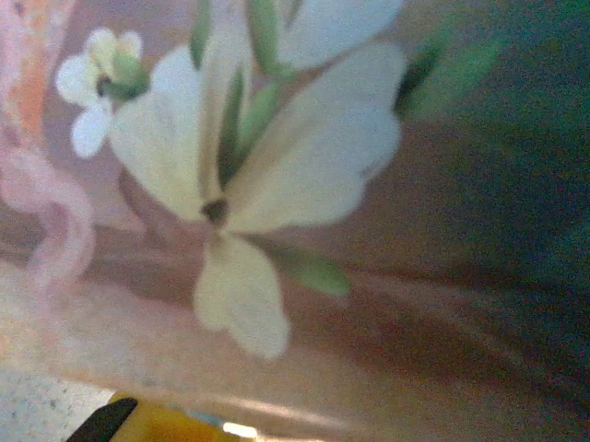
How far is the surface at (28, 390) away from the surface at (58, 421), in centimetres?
2.4 cm.

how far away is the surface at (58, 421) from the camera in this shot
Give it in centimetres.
15.8 cm.

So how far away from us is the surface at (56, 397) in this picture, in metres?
0.159 m.

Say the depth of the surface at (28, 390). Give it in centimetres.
16.6 cm.

